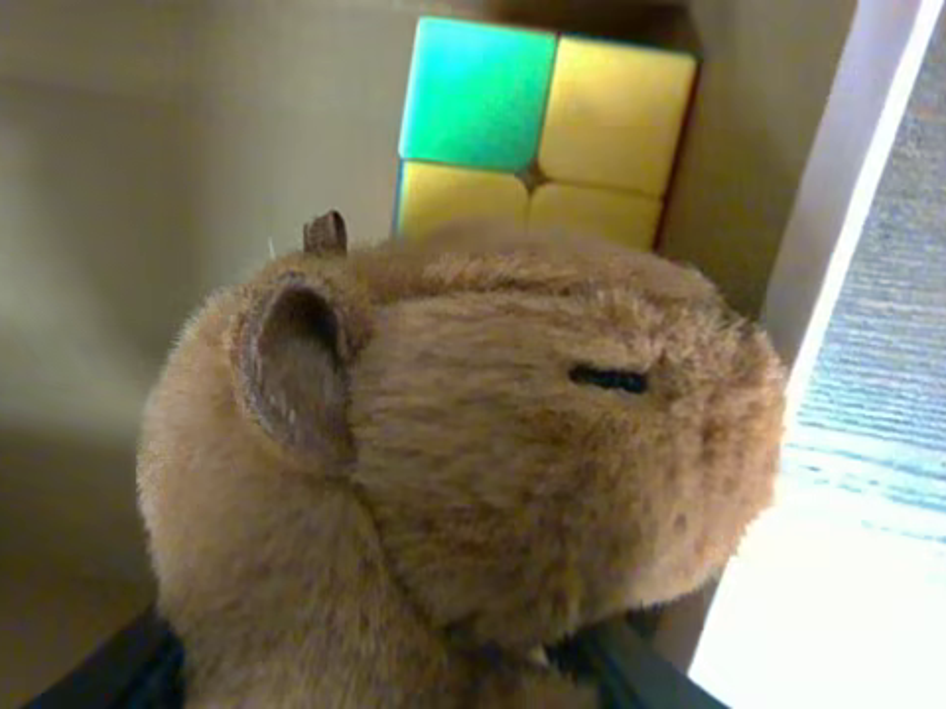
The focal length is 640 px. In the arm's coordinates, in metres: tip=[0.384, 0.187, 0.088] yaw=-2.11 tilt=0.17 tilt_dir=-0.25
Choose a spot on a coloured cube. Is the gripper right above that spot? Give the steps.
Coloured cube: pixel (548, 128)
Where the gripper would land: (400, 385)
Gap right in the picture ≈ 0.027 m
Gap up in the picture ≈ 0.068 m
Picture right, in the arm's axes = (cos(yaw), sin(yaw)) = (cos(-2.11), sin(-2.11)) = (-0.513, -0.858)
Picture up, in the arm's axes = (-sin(yaw), cos(yaw)) = (0.858, -0.513)
Move = gap right · picture right + gap up · picture up = 0.027 · (-0.513, -0.858) + 0.068 · (0.858, -0.513) = (0.044, -0.058) m
New position = tip + move = (0.384, 0.187) + (0.044, -0.058) = (0.428, 0.129) m
Length of the move = √(0.044² + (-0.058)²) = 0.073 m
Lined up (within 0.02 m)? 0.073 ≥ 0.02, so no
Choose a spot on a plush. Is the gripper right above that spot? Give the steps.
Plush: pixel (487, 453)
Where the gripper would land: (400, 385)
Gap right in the picture ≈ 0.012 m
Gap up in the picture ≈ 0.031 m, after correcting for the viewing angle (in raw pixels, the point is below the landing spot)
Picture right, in the arm's axes = (cos(yaw), sin(yaw)) = (cos(-2.11), sin(-2.11)) = (-0.513, -0.858)
Picture up, in the arm's axes = (-sin(yaw), cos(yaw)) = (0.858, -0.513)
Move = gap right · picture right + gap up · picture up = 0.012 · (-0.513, -0.858) + 0.031 · (0.858, -0.513) = (0.020, -0.026) m
New position = tip + move = (0.384, 0.187) + (0.020, -0.026) = (0.404, 0.161) m
Length of the move = √(0.020² + (-0.026)²) = 0.033 m
Lined up (within 0.02 m)? 0.033 ≥ 0.02, so no
